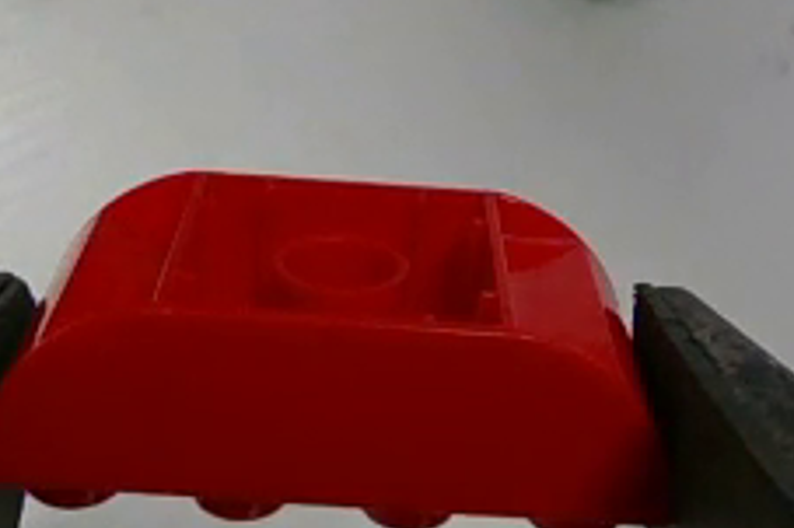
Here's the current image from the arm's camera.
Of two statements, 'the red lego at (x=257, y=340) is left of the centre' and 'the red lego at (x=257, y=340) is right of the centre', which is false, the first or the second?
the second

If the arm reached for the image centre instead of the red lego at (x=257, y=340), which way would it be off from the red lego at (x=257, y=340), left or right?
right

